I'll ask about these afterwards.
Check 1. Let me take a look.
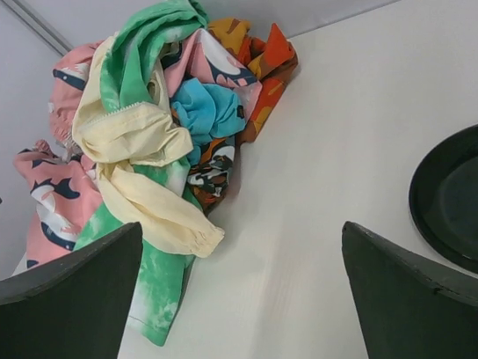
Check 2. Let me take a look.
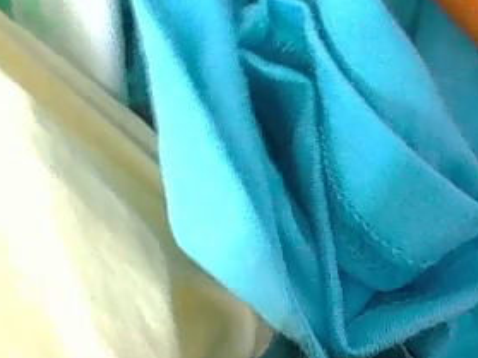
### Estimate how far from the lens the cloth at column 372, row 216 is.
Close to 11.6 cm.

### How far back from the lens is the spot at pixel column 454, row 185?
About 11.4 cm.

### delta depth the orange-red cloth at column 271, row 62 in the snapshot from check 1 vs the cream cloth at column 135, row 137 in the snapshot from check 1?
About 8.7 cm.

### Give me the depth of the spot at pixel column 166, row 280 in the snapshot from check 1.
I'd estimate 39.5 cm.

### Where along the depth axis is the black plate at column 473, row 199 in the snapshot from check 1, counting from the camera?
Estimated at 28.2 cm.

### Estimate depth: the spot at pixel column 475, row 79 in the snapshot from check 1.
The spot at pixel column 475, row 79 in the snapshot from check 1 sits about 35.3 cm away.

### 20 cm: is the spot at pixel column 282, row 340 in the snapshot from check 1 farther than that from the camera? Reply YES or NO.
YES

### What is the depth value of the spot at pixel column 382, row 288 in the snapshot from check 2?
11.9 cm, roughly.

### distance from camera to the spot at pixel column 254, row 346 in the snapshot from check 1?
Looks like 32.4 cm.

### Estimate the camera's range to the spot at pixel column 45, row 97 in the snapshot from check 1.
I'd say 79.4 cm.

